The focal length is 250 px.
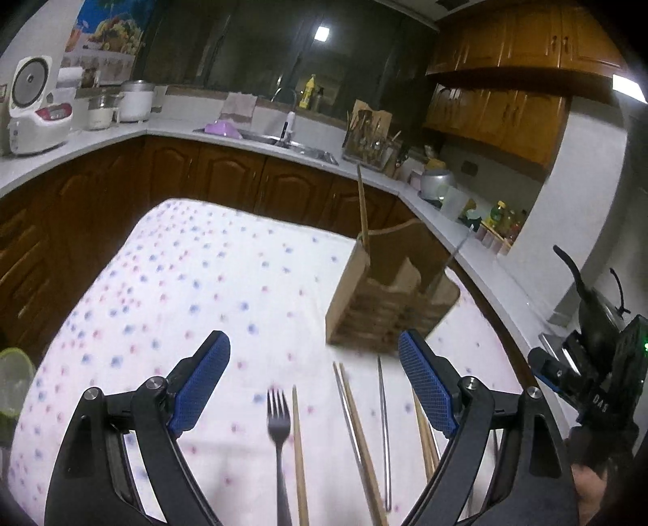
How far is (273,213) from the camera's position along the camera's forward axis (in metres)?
1.302

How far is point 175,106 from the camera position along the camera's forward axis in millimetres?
1344

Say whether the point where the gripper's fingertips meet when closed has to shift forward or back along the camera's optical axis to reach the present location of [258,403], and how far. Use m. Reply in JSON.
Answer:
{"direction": "forward", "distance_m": 0.100}

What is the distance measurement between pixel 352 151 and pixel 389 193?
1.454ft

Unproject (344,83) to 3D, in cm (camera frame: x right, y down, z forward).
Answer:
(24.5, -135.4, 147.7)

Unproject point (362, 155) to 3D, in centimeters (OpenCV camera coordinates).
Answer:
(33.2, -72.3, 149.5)

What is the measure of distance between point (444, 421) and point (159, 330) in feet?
0.979

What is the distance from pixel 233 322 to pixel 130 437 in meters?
0.197

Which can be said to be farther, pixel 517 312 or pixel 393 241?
pixel 517 312

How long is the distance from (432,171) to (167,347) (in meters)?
1.503

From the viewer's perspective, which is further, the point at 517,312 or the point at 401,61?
the point at 401,61

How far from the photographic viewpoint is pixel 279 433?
0.682 ft

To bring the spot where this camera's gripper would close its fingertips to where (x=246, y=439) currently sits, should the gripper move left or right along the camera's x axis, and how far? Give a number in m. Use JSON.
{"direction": "left", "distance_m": 0.062}

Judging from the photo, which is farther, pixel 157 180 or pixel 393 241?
pixel 157 180

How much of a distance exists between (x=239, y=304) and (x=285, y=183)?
996mm

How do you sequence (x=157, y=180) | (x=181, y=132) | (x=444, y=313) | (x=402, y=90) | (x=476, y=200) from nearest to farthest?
(x=444, y=313), (x=181, y=132), (x=157, y=180), (x=476, y=200), (x=402, y=90)

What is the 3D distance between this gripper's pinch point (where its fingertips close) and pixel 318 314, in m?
0.246

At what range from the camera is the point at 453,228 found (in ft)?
3.263

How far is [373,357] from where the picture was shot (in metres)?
0.333

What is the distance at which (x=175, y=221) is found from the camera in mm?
447

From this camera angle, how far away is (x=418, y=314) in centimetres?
30.0

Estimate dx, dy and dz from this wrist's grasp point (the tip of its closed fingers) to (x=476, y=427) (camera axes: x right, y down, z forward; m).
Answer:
(0.048, 0.011, -0.082)

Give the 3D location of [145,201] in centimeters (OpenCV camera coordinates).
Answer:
(-97.0, -37.9, 119.1)

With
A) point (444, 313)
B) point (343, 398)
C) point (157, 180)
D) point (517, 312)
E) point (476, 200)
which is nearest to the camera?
point (343, 398)

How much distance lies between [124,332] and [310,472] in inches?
10.12

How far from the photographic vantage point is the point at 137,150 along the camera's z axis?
3.192 feet

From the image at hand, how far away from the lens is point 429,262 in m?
0.328
